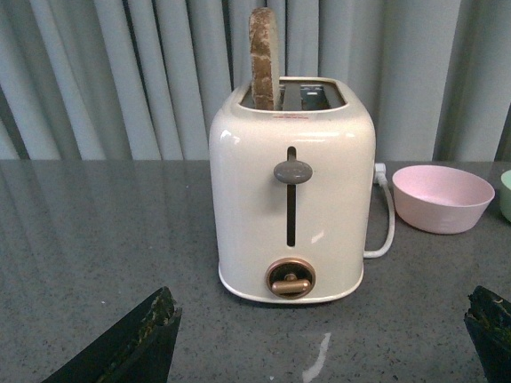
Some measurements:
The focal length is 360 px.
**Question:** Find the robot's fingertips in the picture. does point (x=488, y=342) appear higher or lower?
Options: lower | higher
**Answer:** lower

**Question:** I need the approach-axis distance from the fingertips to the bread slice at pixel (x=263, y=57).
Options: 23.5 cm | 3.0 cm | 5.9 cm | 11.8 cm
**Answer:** 23.5 cm

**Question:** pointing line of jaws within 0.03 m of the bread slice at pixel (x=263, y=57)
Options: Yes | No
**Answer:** No

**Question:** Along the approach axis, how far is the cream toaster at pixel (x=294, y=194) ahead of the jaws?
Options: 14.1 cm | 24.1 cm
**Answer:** 14.1 cm

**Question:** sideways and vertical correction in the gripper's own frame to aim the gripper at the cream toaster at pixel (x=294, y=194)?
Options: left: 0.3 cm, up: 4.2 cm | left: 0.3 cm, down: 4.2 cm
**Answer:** left: 0.3 cm, down: 4.2 cm

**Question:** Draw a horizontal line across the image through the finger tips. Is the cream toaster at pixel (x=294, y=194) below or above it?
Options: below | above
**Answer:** above

